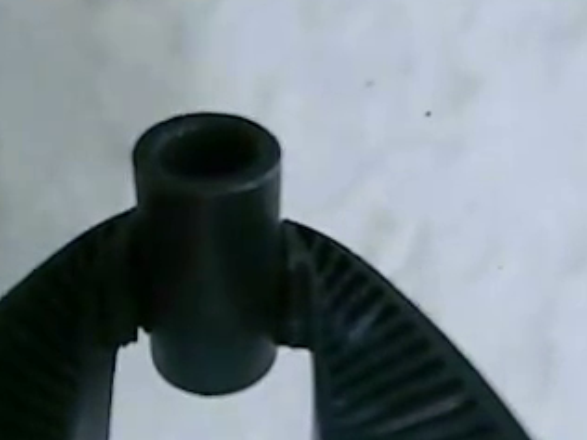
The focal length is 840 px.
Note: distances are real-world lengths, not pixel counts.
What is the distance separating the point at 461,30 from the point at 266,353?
88 millimetres

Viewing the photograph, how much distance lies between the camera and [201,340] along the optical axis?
12.4cm

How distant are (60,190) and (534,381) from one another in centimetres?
10.6

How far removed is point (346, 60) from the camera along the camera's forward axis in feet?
0.56

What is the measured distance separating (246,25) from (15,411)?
0.10 m

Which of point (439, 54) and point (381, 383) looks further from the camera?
point (439, 54)

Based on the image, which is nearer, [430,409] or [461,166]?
[430,409]

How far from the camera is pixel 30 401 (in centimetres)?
9.7

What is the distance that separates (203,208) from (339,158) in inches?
2.55

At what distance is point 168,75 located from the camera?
16.1 cm

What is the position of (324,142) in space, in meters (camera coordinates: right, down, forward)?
(0.006, -0.016, 0.170)

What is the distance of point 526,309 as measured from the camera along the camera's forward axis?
0.18 metres

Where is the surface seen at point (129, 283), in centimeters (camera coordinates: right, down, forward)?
(-2.4, 0.9, 12.3)

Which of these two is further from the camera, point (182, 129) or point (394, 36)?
point (394, 36)

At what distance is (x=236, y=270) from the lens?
11.7 centimetres

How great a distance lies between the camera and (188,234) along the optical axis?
113 millimetres

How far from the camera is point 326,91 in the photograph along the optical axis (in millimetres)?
170

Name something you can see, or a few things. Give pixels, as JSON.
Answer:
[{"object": "black sleeve", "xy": [207, 179]}]
